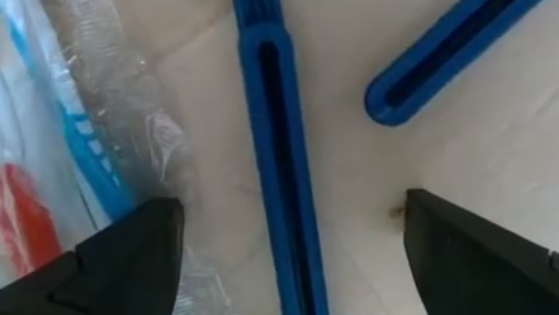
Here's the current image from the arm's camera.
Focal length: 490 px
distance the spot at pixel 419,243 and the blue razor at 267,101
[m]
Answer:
That's roughly 0.043 meters.
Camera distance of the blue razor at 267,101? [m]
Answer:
It's about 0.081 meters away.
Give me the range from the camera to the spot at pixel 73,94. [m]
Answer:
Estimated at 0.080 meters.
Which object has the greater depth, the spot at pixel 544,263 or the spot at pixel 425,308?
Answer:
I think the spot at pixel 425,308.
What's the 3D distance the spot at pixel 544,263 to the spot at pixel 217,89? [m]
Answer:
Close to 0.057 meters.
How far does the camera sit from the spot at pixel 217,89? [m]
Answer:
Looks like 0.082 meters.
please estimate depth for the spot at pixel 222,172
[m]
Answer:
Around 0.088 meters.
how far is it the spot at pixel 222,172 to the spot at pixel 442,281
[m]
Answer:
Best guess: 0.045 meters.
